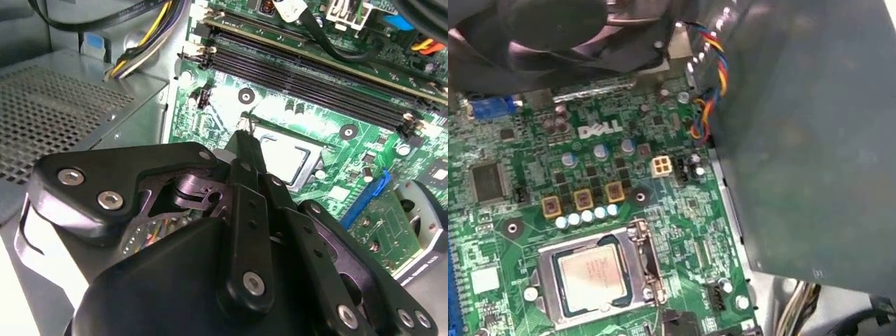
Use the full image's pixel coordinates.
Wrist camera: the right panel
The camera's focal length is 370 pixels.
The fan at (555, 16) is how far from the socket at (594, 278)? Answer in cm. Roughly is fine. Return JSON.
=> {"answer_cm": 14}
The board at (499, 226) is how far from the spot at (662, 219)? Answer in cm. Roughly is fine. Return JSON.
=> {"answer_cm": 9}
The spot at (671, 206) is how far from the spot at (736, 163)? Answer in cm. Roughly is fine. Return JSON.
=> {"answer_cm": 5}
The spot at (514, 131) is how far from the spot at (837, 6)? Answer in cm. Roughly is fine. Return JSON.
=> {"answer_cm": 18}
